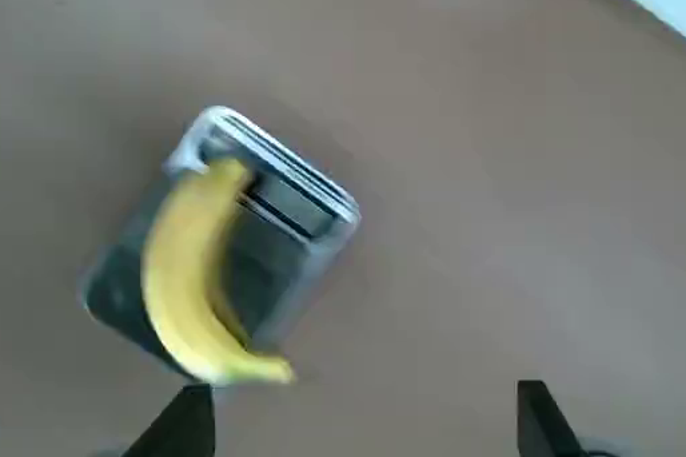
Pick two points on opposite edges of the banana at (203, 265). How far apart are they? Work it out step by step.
Real size ≈ 16.4 cm
Edge pixels: (185, 176), (228, 382)
Size in the image = sqrt((228 - 185)^2 + (382 - 176)^2) = 210 px
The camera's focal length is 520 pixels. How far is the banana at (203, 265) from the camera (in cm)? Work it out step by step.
Distance from the camera = focal length * real size / size in the image = 520 * 16.4 / 210 = 40.6 cm
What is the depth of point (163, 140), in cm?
44.2
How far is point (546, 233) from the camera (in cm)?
45.3
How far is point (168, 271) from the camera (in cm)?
38.0
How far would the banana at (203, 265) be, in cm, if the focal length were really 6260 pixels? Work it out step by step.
Distance from the camera = focal length * real size / size in the image = 6260 * 16.4 / 210 = 488.9 cm
